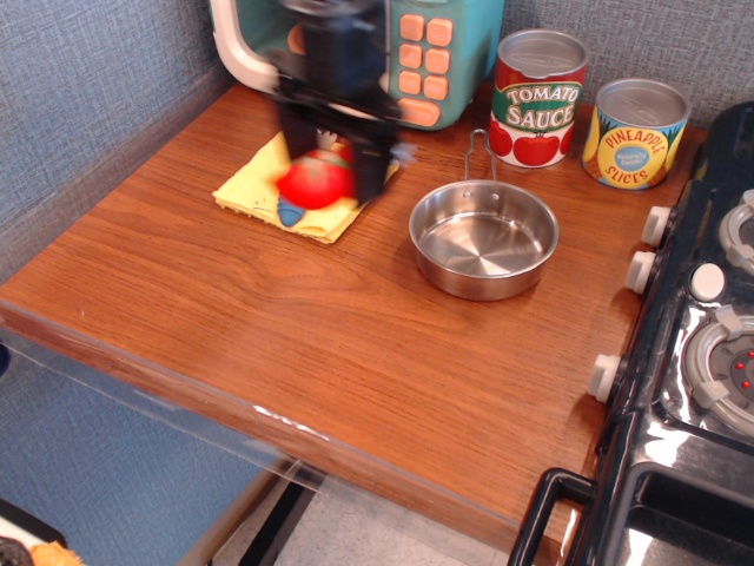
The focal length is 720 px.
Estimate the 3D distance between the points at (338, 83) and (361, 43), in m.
0.023
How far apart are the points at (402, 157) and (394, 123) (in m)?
0.022
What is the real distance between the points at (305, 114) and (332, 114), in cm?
2.2
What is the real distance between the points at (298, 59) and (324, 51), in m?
0.049
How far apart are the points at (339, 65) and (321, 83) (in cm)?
1.8
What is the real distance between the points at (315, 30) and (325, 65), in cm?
1.8
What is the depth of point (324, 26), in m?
0.349
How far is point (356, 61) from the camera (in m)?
0.366
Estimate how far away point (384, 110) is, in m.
0.360
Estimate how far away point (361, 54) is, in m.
0.366
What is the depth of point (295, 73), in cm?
39.0
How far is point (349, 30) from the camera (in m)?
0.351
